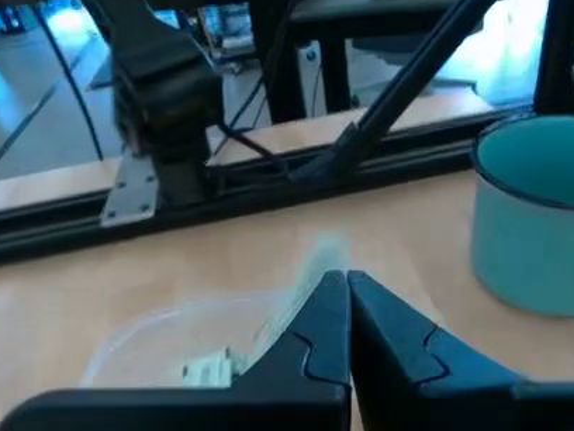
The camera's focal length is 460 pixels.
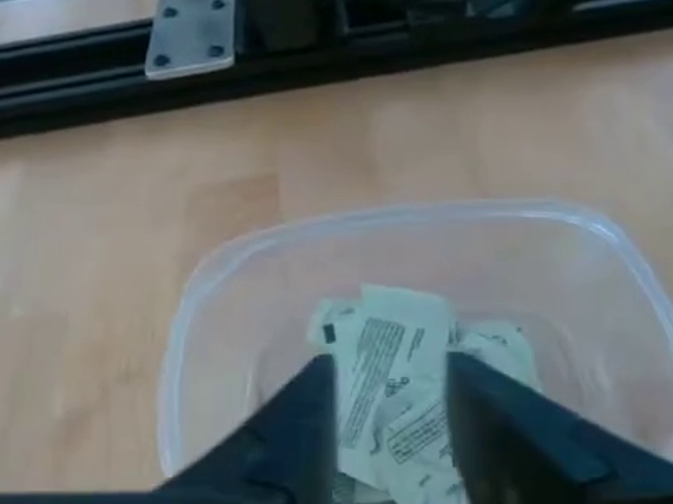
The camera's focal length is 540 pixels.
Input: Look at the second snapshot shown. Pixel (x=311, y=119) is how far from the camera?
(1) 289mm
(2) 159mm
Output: (1) 289mm
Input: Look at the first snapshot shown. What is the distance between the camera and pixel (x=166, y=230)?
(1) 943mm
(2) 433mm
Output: (2) 433mm
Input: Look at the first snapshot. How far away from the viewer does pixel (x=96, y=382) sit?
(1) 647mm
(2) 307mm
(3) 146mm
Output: (2) 307mm
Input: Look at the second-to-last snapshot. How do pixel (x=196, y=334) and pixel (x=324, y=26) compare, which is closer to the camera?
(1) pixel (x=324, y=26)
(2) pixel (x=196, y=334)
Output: (2) pixel (x=196, y=334)
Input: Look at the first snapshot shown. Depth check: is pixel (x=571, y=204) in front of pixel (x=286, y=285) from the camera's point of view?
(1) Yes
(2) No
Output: (1) Yes
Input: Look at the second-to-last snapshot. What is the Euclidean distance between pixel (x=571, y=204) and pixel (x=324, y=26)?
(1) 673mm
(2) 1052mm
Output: (1) 673mm
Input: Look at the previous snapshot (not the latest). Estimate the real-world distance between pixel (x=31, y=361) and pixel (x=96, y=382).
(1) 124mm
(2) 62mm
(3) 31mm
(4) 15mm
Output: (2) 62mm
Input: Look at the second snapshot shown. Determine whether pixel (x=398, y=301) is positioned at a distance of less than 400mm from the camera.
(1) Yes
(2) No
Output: (1) Yes
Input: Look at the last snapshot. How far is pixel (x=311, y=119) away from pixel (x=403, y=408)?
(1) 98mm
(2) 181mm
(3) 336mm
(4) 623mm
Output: (2) 181mm
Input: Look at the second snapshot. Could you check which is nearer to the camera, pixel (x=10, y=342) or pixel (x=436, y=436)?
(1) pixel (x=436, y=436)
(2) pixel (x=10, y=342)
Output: (1) pixel (x=436, y=436)
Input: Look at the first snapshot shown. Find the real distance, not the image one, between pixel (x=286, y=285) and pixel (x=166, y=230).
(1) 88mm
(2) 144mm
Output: (2) 144mm
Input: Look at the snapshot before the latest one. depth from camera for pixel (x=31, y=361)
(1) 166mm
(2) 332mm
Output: (2) 332mm
